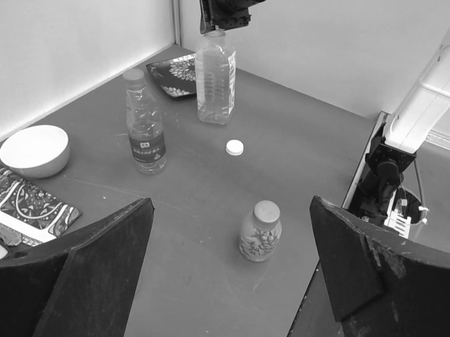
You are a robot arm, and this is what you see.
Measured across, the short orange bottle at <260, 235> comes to 2.4 inches.
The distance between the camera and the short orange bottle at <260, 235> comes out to 16.2 inches.
